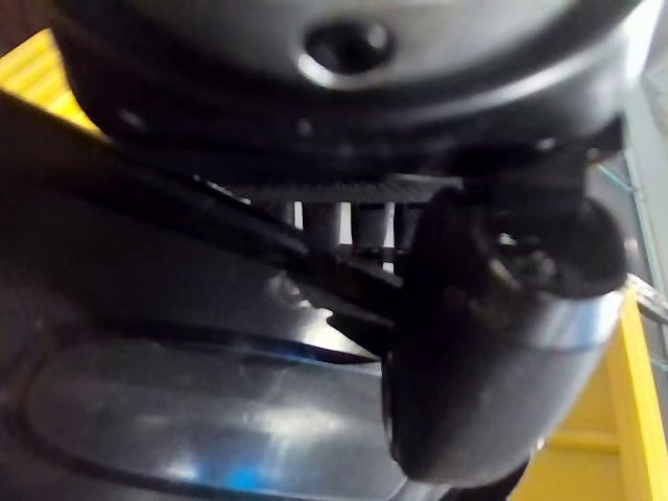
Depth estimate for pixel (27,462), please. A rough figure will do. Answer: Approximately 82 millimeters.
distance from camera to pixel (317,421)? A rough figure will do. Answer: 104 millimeters or so.
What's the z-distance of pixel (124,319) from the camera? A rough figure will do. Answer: Roughly 81 millimeters.
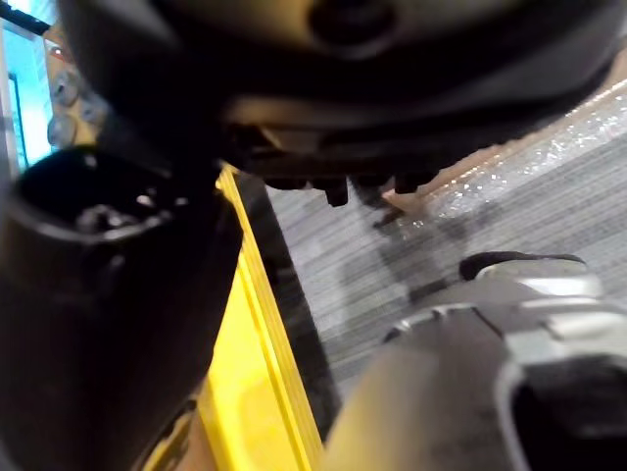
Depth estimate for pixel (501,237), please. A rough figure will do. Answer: Approximately 573 millimeters.
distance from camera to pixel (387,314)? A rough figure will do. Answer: 666 millimeters or so.
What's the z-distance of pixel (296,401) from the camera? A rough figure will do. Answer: Roughly 543 millimeters.
